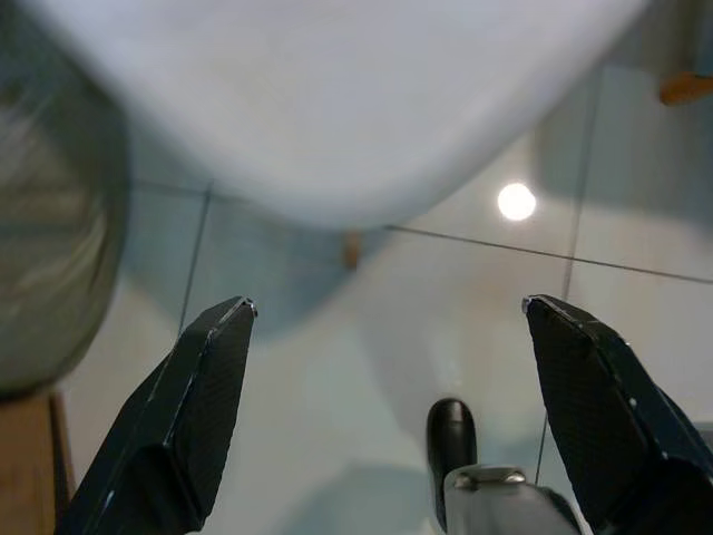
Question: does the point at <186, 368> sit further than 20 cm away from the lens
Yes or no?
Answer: no

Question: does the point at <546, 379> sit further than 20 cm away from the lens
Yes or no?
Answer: no

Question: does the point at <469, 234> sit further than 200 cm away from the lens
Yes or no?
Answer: no

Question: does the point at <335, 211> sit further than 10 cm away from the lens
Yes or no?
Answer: yes

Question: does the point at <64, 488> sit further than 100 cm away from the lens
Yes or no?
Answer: no

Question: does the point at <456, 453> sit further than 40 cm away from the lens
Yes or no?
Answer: yes

